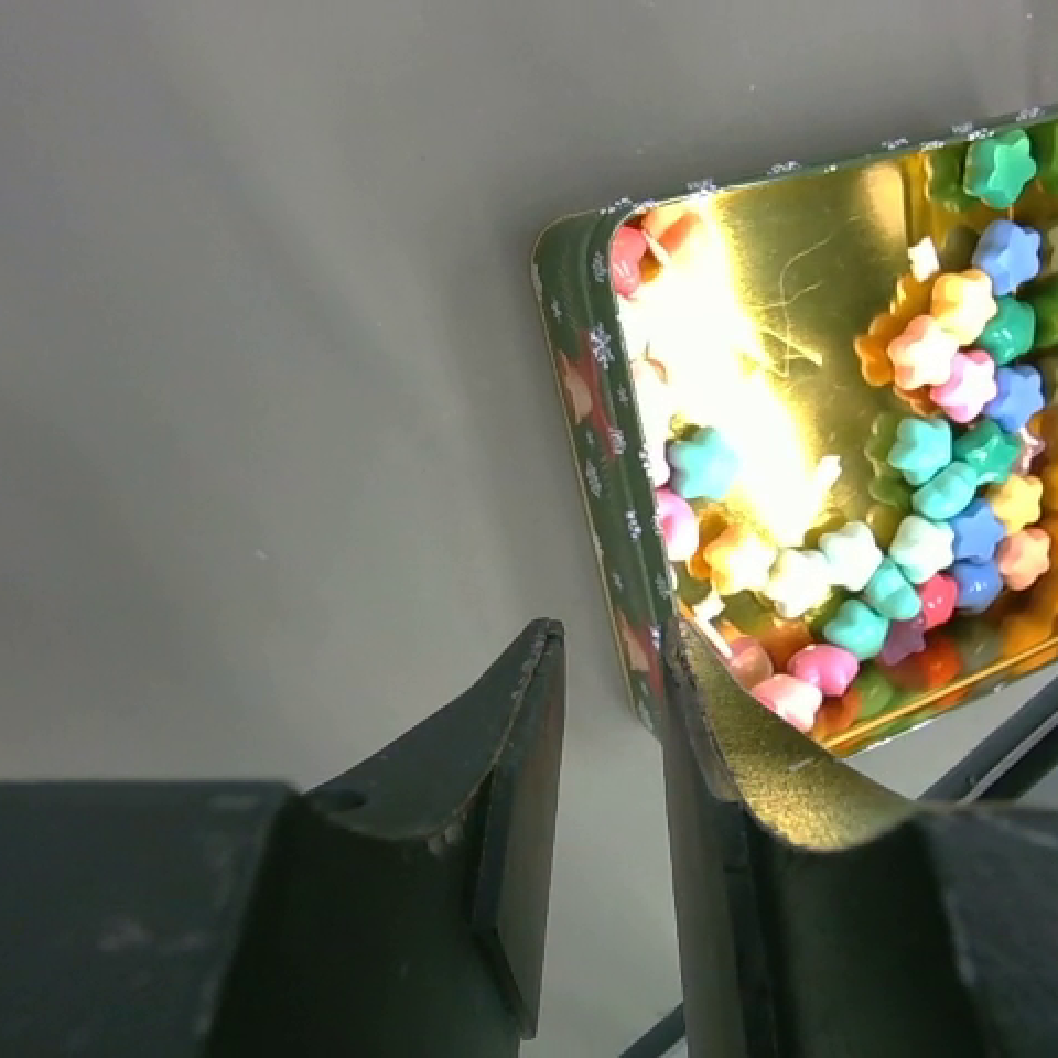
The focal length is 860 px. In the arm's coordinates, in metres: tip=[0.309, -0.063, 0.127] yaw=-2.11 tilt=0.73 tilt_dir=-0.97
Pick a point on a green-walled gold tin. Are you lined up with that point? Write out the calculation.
Green-walled gold tin: pixel (772, 331)
Where the gripper would land if lowered vertically: (476, 517)
Gap right in the picture: about 0.095 m
Gap up in the picture: about 0.053 m
Picture right, in the arm's axes = (cos(yaw), sin(yaw)) = (cos(-2.11), sin(-2.11)) = (-0.513, -0.858)
Picture up, in the arm's axes = (-sin(yaw), cos(yaw)) = (0.858, -0.513)
Move = gap right * picture right + gap up * picture up = 0.095 * (-0.513, -0.858) + 0.053 * (0.858, -0.513) = (-0.003, -0.109) m
Target = tip + move = (0.309, -0.063) + (-0.003, -0.109) = (0.306, -0.172) m
Length of the move = sqrt((-0.003)^2 + (-0.109)^2) = 0.109 m
Lined up (within 0.02 m)? 0.109 >= 0.02, so no
